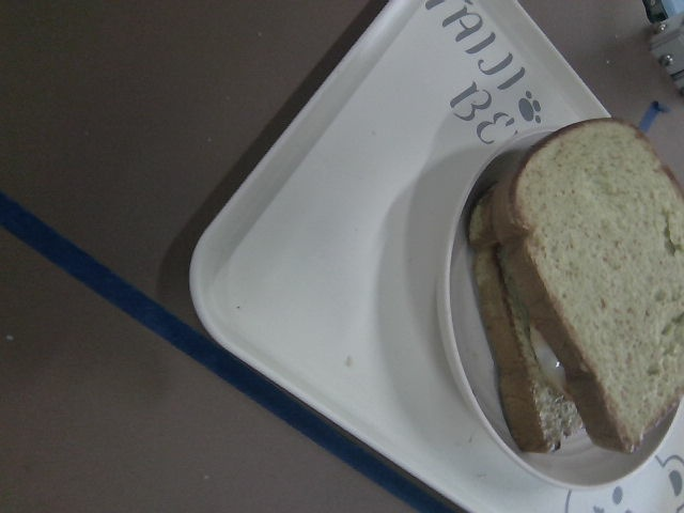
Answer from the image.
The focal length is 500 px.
The direct distance between the surface at (12, 158) and the surface at (550, 298) works out to 8.6 inches.
Looking through the camera, the surface at (550, 298) is about 8.5 inches away.
The range offset of the surface at (317, 25) beyond the surface at (113, 485) is 2.5 inches.
The distance from the camera to the surface at (479, 450) comes out to 10.2 inches.
